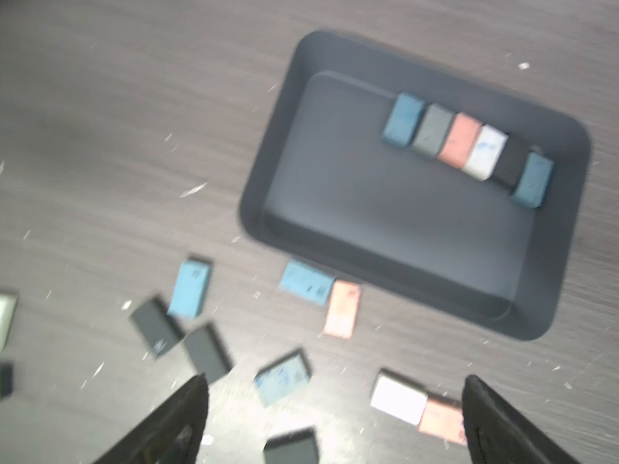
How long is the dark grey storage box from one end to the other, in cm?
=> 27.4cm
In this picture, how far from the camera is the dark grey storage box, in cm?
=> 25.0cm
